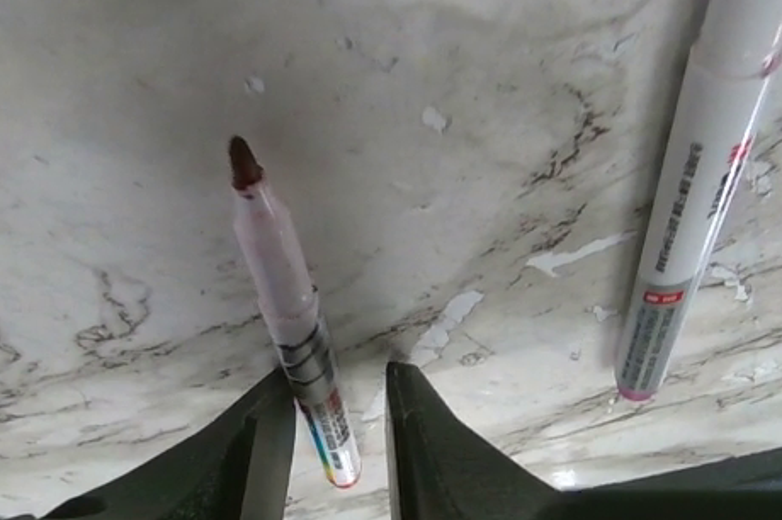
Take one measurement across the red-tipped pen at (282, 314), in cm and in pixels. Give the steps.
True span ≈ 1.0 cm
Endpoints: (263, 321), (318, 303)
Span in the image = √((318 − 263)² + (321 − 303)²) = 58 px
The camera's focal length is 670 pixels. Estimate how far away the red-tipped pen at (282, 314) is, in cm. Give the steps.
Distance = focal length × true span / span in the image = 670 × 1.0 / 58 = 11.6 cm
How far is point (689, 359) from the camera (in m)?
0.164
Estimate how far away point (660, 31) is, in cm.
7.9
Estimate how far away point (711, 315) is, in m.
0.145
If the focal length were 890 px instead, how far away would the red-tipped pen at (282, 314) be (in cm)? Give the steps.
Distance = focal length × true span / span in the image = 890 × 1.0 / 58 = 15.3 cm
